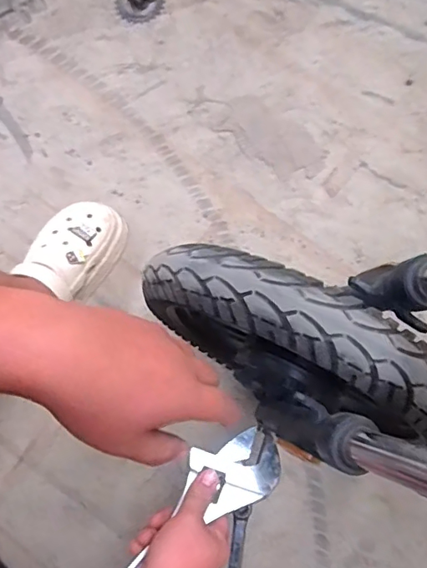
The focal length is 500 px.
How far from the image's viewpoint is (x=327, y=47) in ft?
2.97

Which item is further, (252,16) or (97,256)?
(252,16)

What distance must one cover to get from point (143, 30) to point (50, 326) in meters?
0.81

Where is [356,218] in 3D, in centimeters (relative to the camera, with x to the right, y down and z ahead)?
(23.7, -10.4, 82.3)

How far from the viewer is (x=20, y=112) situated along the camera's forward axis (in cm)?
89.9

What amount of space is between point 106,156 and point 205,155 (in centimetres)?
16.5

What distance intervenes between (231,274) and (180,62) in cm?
63.7

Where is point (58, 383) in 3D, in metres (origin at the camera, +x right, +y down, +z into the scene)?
(-0.082, 0.055, 0.268)

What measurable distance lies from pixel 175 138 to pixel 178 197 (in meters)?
0.10

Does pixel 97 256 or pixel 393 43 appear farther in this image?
pixel 393 43

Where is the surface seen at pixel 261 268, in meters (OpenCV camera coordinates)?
(0.039, -0.010, 0.403)

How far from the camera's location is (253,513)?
2.280ft

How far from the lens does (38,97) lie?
910 millimetres

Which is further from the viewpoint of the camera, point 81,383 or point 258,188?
point 258,188

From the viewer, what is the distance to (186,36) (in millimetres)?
933

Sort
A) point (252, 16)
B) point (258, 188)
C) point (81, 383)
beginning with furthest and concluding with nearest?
point (252, 16) > point (258, 188) > point (81, 383)

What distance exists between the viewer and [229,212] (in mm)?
830

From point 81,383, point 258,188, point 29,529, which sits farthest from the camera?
point 258,188

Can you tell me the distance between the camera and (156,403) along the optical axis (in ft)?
0.98

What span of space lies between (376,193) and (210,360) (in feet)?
1.28

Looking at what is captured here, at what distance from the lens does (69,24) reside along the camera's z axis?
3.096 feet

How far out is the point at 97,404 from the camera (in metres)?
0.28

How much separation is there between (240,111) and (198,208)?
193mm
